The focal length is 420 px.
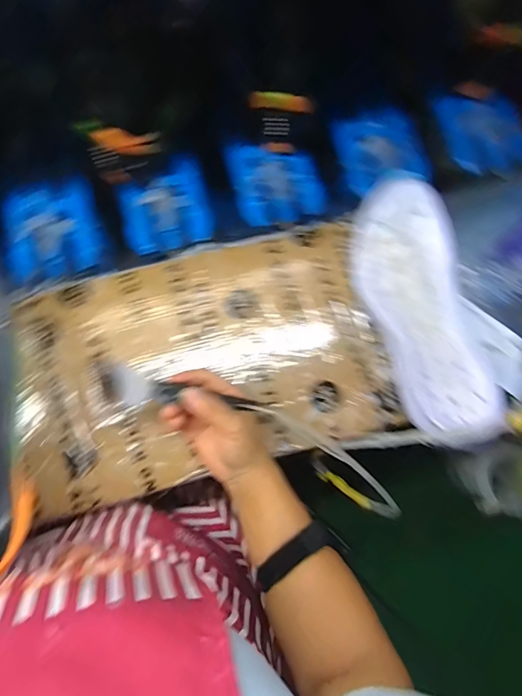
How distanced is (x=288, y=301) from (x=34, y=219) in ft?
1.058

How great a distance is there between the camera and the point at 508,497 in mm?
477

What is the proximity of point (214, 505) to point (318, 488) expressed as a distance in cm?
54.0

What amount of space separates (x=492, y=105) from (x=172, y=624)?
0.654 meters

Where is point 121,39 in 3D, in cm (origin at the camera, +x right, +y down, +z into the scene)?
(-22.0, -48.6, 65.6)

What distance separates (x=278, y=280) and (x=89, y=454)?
268 millimetres

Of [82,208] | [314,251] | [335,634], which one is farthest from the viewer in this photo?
[82,208]

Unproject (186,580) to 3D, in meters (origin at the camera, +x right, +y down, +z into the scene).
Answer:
(-0.053, 0.163, 0.293)

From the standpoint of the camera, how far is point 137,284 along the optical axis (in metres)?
0.454

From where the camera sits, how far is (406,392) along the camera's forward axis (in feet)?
1.417

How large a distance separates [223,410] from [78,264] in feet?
0.900

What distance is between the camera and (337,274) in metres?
0.458

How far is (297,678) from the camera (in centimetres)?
34.1

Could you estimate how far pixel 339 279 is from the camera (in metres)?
0.460

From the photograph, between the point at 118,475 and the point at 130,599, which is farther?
the point at 118,475

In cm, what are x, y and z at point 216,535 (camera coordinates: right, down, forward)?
(-5.6, 23.8, 52.7)

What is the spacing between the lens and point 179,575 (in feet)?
0.974

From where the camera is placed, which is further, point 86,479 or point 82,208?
point 82,208

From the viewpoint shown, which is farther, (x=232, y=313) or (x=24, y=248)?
(x=24, y=248)

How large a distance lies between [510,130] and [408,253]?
0.842 ft

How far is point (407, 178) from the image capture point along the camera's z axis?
16.88 inches

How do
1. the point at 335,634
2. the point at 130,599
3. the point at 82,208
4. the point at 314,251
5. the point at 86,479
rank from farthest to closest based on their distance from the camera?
the point at 82,208 > the point at 314,251 > the point at 86,479 > the point at 335,634 > the point at 130,599

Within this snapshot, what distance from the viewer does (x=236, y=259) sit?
0.458m
